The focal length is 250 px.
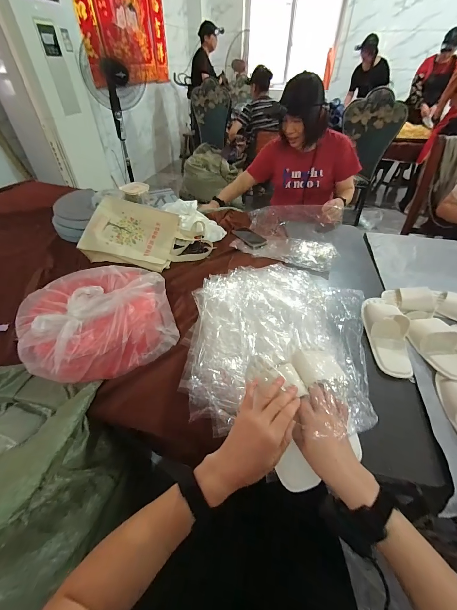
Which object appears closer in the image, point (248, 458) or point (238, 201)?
point (248, 458)

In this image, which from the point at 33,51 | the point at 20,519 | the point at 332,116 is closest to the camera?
the point at 20,519

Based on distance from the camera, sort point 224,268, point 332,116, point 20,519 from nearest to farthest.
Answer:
point 20,519 < point 224,268 < point 332,116

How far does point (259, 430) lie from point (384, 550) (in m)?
0.20

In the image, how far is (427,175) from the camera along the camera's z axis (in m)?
1.26

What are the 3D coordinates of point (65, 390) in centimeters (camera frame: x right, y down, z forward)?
(-34.6, 18.1, 54.5)

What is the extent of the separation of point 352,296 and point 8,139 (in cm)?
226.6

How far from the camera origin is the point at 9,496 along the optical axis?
0.39 metres

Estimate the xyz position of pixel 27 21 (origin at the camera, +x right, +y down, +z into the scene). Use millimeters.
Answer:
(-993, -1399, 1227)

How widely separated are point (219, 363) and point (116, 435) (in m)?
0.30

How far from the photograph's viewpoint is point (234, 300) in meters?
0.68

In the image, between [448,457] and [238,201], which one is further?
[238,201]

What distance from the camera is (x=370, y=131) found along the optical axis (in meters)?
1.70

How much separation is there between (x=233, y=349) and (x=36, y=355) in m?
0.40

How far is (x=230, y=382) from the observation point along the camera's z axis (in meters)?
0.54

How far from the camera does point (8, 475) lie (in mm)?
412

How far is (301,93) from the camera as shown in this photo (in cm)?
96.8

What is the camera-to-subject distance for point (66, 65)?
1.47 m

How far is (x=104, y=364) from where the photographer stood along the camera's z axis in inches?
20.81

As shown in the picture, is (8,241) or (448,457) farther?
(8,241)

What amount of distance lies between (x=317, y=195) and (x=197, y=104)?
175.2 centimetres

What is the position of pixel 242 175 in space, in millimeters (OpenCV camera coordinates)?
(67, -635, 1240)

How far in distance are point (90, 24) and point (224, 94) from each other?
3.443 ft
